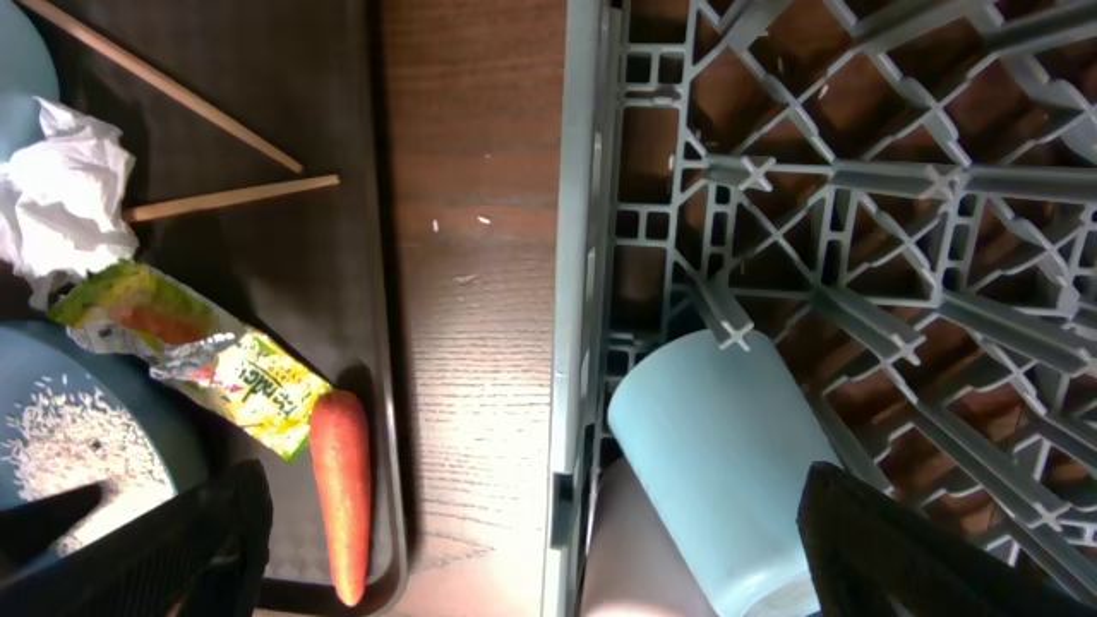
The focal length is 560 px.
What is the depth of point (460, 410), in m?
0.309
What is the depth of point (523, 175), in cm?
27.2
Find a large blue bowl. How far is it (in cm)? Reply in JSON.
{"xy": [28, 77], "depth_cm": 27.0}
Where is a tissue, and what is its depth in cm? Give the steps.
Pixel: (65, 237)
Edge pixels: (69, 108), (69, 281)
Size in pixels = 281 - 108 = 173 px
Actual size ≈ 9.3 cm
Depth = focal length * actual size / size in pixels = 560 * 9.3 / 173 = 30.1 cm
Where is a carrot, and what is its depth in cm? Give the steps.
Pixel: (340, 427)
Edge pixels: (321, 500), (371, 496)
Size in pixels = sqrt((371 - 321)^2 + (500 - 496)^2) = 50 px
Actual size ≈ 2.6 cm
Depth = focal length * actual size / size in pixels = 560 * 2.6 / 50 = 29.1 cm
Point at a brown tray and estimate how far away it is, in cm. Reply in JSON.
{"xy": [280, 257], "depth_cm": 29.9}
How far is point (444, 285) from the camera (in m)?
0.292
